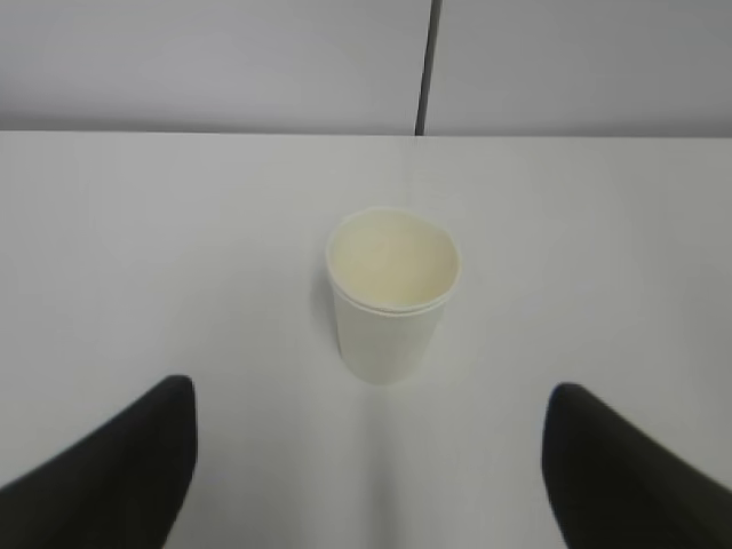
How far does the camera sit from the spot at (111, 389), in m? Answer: 0.307 m
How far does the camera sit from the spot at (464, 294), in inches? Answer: 14.5 in
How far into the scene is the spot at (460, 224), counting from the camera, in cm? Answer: 41.6 cm
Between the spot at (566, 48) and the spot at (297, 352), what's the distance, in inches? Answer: 13.1 in
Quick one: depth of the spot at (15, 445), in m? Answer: 0.282 m
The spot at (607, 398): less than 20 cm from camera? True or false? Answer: false
